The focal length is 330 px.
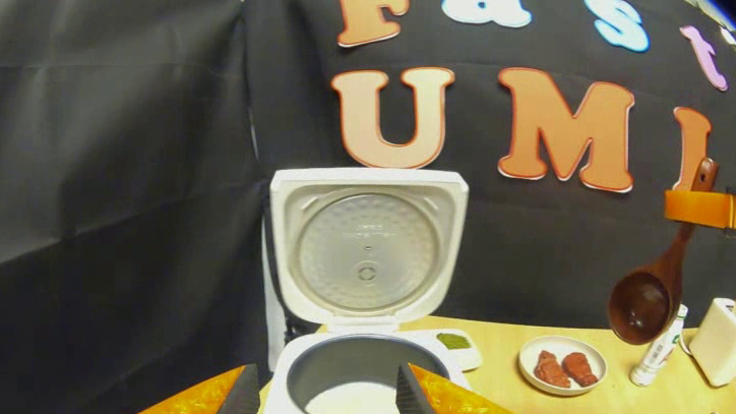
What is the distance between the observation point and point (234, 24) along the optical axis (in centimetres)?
87.8

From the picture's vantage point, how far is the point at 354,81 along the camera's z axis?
2.766 feet

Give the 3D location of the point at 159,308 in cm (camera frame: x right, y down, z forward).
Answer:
(-47.8, 25.8, 60.0)

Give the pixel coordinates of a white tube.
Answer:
(658, 348)

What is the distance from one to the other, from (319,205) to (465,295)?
23.69 inches

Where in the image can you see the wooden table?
(591,409)

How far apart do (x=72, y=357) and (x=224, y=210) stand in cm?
61.1

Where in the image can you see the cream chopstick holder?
(723, 341)

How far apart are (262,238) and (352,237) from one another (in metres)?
0.741

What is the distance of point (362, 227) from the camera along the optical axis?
39.6 cm

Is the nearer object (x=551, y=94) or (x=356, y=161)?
(x=551, y=94)

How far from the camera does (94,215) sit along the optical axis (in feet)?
1.467

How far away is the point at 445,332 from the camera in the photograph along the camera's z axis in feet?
2.131

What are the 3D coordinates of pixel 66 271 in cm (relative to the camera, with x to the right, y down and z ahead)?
(-52.3, 11.1, 37.5)

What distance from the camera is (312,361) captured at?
0.389 metres

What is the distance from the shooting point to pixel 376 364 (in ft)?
1.417

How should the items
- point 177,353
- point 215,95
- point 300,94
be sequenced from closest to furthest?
point 177,353
point 215,95
point 300,94

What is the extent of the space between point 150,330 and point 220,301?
0.889ft

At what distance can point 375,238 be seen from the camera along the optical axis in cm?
40.4

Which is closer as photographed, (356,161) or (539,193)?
(539,193)

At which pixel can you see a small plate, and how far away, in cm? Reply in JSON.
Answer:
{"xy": [563, 365], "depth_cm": 46.9}

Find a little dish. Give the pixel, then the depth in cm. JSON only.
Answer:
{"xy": [453, 341], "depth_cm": 60.4}

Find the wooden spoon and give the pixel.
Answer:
(640,307)
